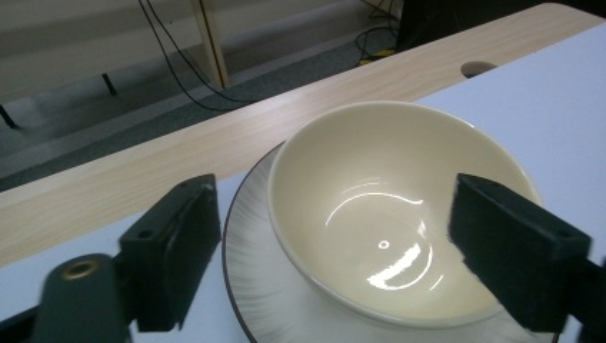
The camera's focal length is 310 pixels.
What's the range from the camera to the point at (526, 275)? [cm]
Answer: ~7.0 centimetres
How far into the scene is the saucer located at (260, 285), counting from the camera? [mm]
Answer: ~174 millimetres
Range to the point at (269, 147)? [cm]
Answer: ~29.3 centimetres
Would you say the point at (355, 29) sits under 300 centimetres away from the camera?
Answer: yes
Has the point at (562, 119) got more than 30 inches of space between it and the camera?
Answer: no
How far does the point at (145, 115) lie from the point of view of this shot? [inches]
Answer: ~51.0 inches
